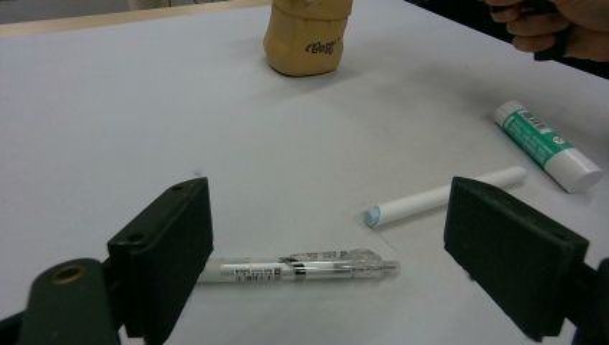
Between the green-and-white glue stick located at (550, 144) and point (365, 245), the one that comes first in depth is point (365, 245).
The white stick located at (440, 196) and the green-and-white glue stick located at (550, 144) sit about 12.4 centimetres from each other.
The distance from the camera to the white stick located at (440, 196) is 21.2 centimetres.
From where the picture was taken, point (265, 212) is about 19.6 centimetres away.
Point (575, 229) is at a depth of 21.7 centimetres.
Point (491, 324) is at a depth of 16.2 centimetres.
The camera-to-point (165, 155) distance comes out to 22.1 centimetres.
